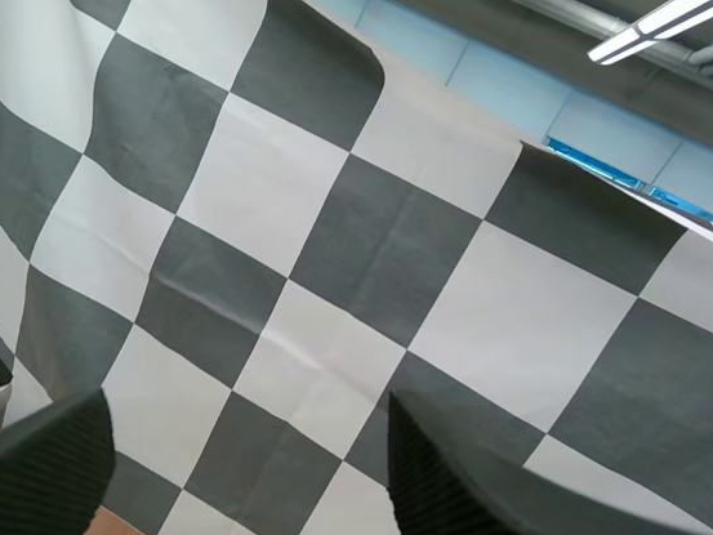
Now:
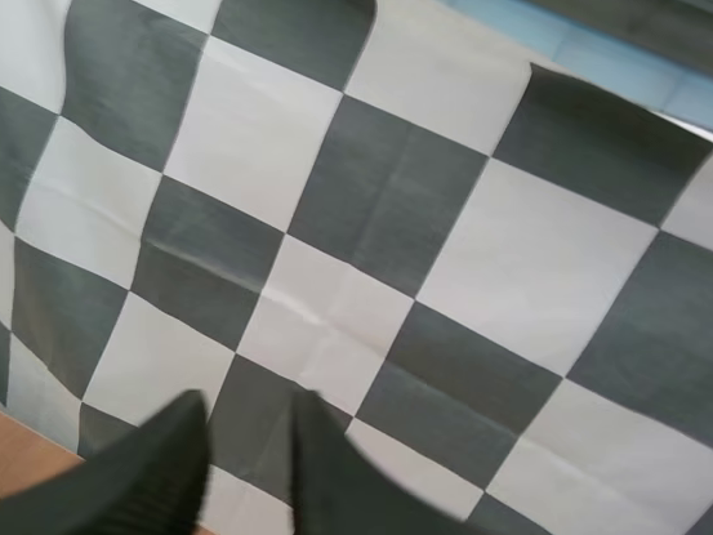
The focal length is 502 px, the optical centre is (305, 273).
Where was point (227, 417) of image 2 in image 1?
[218, 452]
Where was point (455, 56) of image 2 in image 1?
[454, 127]
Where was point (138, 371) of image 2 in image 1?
[136, 402]
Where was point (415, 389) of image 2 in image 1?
hidden
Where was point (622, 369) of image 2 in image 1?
[601, 428]
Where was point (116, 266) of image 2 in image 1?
[123, 298]
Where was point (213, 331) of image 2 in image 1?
[212, 368]
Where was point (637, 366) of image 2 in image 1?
[616, 427]
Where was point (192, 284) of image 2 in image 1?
[195, 321]
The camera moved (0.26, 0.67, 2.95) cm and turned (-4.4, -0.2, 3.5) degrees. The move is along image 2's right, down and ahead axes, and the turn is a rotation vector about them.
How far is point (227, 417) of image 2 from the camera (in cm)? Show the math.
Match in image 1: (218, 452)
Lens distortion: small
Corrected for the turn = (218, 452) rotated by (4.4, 0.2, -3.5) degrees = (232, 414)
Parallax in x = 232 - 227 = 5 px, too small to triangulate
Depth ≈ 61.9 cm
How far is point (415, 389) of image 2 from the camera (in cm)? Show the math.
Match in image 1: hidden, so can't triangulate
Depth ≈ 53.7 cm
